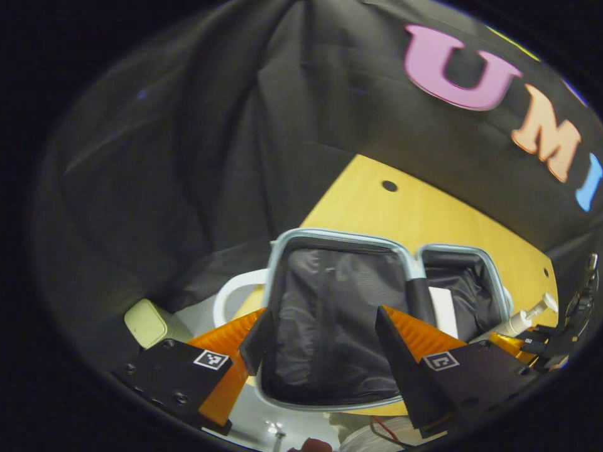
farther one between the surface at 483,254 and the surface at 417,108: the surface at 417,108
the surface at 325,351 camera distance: 21.8 centimetres
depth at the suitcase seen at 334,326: 23.6 centimetres
